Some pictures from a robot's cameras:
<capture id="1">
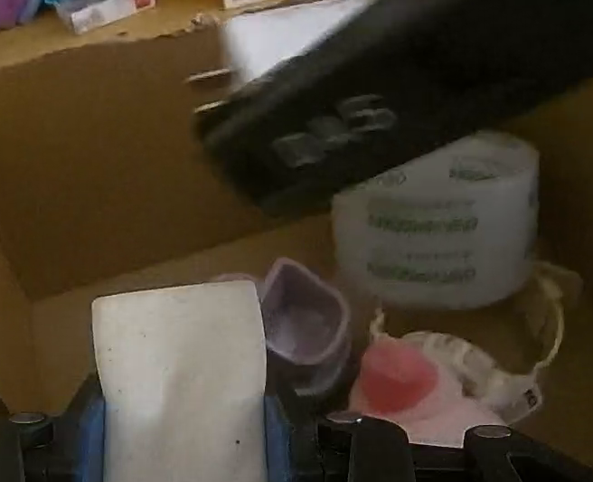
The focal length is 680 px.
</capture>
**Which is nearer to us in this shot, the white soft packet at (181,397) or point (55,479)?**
Point (55,479).

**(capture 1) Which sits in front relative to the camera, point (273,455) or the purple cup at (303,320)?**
Point (273,455).

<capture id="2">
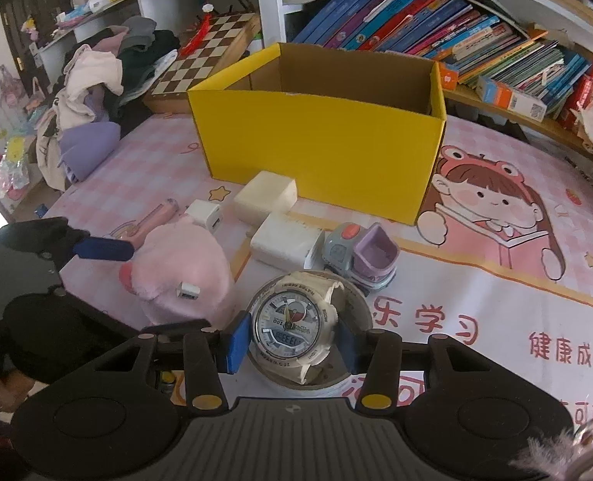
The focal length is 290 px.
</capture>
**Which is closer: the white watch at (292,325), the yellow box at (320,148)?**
The white watch.

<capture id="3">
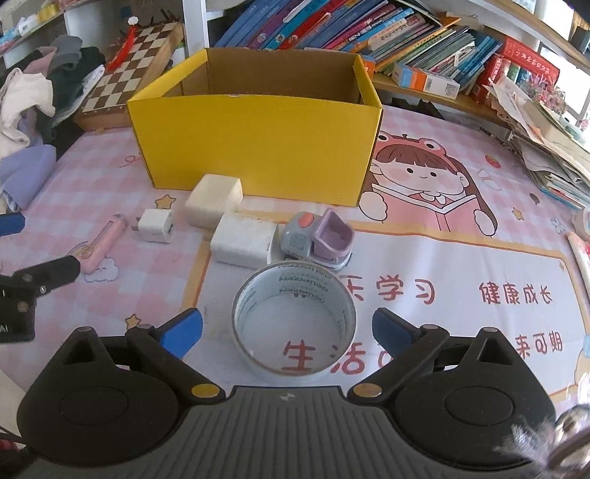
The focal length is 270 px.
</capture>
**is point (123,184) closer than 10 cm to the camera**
No.

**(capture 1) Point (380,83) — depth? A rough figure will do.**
9 cm.

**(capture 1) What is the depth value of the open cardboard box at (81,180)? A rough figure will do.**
25 cm.

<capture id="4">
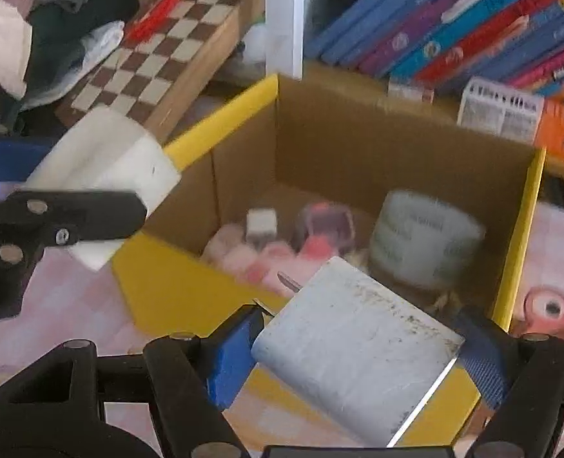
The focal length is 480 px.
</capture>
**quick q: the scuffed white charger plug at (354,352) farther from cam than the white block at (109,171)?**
No.

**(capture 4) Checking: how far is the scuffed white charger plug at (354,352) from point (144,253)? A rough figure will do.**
18 cm.

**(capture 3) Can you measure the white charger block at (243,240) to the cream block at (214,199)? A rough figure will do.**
6 cm.

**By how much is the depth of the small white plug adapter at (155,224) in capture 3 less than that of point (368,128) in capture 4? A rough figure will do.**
15 cm.

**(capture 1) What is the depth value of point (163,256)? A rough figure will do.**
29 cm.

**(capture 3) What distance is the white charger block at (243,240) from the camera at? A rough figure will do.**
23 cm.

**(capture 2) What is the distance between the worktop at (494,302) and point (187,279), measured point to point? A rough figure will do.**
25 cm.

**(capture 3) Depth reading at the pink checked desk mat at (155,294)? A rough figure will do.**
22 cm.

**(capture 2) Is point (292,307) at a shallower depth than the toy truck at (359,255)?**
Yes.

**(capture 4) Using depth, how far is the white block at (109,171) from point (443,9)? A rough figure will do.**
45 cm.

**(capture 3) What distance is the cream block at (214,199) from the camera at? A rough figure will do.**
25 cm.

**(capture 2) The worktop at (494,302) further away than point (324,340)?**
Yes.

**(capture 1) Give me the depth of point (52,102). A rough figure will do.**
22 cm.

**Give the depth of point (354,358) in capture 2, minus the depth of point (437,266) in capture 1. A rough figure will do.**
-13 cm.

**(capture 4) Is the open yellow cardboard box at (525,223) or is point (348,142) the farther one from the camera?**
Point (348,142).

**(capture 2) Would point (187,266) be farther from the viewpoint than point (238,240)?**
No.

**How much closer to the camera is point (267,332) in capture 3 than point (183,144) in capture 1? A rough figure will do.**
5 cm.

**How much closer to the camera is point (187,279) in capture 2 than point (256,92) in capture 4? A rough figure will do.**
22 cm.

